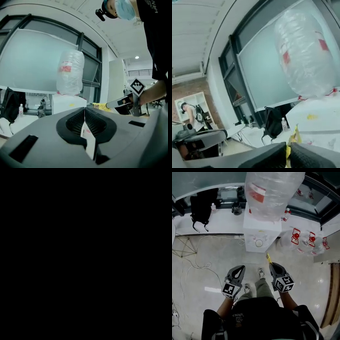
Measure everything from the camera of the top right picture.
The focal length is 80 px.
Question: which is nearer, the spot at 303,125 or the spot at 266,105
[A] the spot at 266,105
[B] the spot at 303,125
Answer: [B] the spot at 303,125

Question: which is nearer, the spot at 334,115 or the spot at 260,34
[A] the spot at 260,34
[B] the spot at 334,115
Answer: [B] the spot at 334,115

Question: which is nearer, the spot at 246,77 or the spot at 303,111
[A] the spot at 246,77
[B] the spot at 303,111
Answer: [B] the spot at 303,111

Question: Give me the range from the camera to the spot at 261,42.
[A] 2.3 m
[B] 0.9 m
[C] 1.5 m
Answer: [C] 1.5 m

